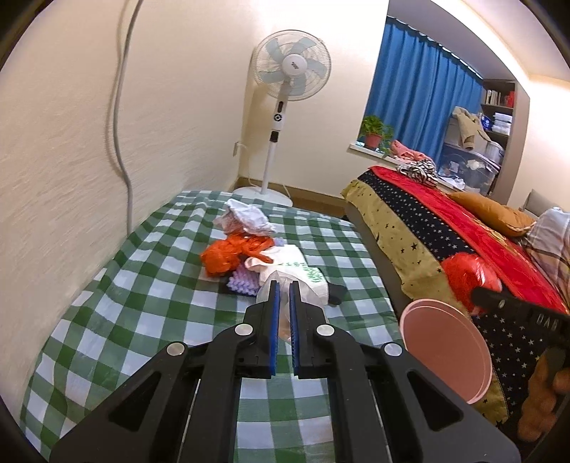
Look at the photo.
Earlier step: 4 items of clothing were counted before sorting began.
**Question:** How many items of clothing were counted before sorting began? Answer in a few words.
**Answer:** 4 items of clothing

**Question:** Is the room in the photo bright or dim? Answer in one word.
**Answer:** Bright

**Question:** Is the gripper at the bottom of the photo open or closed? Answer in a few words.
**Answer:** It looks closed.

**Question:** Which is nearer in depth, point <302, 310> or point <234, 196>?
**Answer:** point <302, 310>

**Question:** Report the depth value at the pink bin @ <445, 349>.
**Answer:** about 35.1 centimeters

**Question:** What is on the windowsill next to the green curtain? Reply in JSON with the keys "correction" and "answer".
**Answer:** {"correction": "The curtain is blue, not green.", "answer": "a potted plant"}

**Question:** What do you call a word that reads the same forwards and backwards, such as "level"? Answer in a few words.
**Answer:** A palindrome

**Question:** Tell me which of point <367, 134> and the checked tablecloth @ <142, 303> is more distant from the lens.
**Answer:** point <367, 134>

